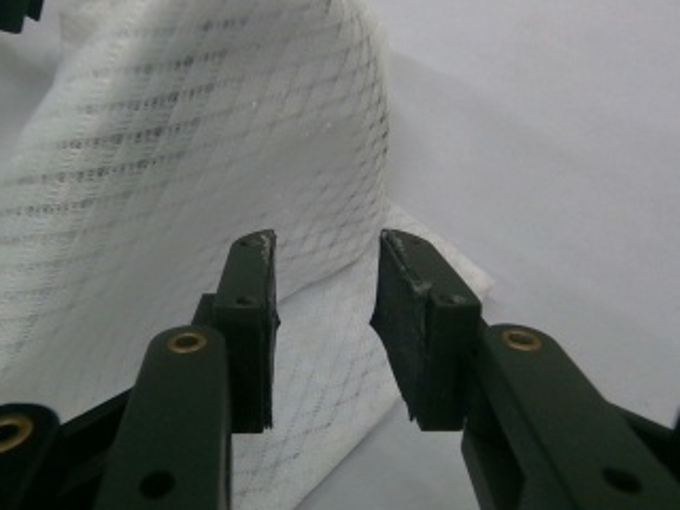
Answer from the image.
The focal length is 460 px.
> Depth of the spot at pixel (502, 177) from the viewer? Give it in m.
0.185
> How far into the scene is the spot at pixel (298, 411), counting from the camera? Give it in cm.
15.4
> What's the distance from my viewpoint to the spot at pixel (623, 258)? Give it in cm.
16.4
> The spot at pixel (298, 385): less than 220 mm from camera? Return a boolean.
true
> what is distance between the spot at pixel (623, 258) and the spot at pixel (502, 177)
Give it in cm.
5.0
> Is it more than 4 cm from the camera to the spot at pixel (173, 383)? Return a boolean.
true
